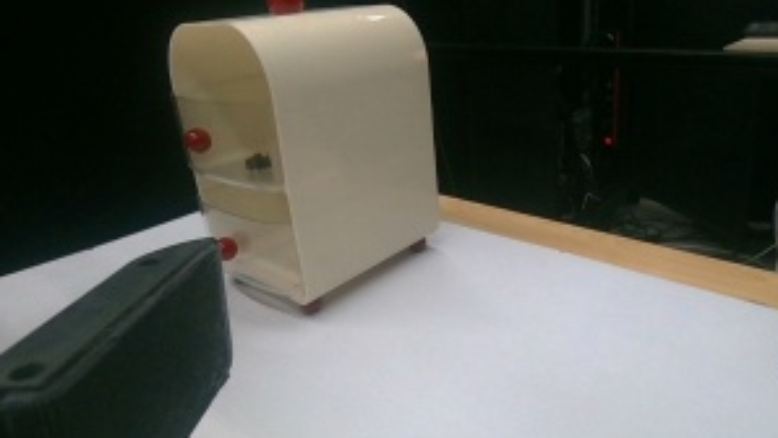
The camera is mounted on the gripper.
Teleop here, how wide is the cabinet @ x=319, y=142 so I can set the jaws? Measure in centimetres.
19.2 cm
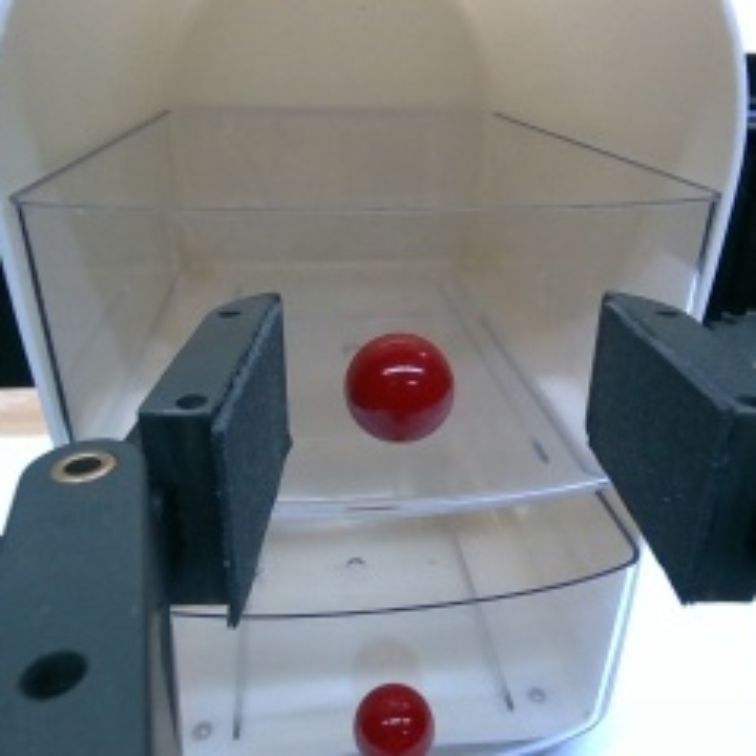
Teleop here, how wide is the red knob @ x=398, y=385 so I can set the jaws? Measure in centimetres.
1.6 cm
